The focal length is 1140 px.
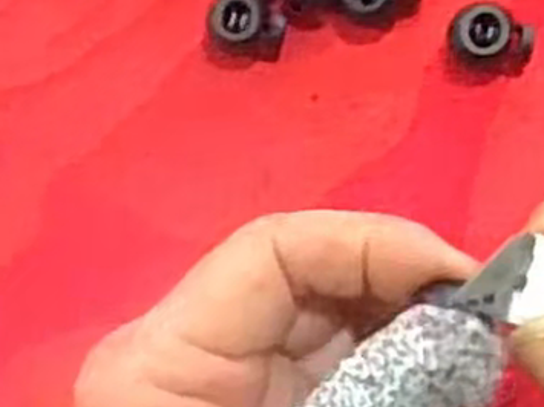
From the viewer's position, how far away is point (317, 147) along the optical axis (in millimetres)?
280

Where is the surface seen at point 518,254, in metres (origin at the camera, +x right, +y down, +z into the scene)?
(0.047, 0.010, 0.219)

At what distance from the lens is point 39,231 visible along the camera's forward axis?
287 millimetres

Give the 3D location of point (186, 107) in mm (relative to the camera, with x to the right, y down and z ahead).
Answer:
(-22, -24, 287)

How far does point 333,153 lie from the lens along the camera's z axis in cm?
27.9

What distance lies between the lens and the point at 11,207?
288mm

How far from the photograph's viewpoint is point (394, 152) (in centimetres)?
27.5

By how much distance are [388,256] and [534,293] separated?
0.03 m

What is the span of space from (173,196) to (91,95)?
34 millimetres

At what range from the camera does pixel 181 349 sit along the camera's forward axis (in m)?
0.22

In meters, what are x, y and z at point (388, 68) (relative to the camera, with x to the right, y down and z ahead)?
(0.028, -0.033, 0.276)

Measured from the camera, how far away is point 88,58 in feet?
0.95

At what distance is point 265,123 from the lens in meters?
0.28

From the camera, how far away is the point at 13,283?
0.29 metres
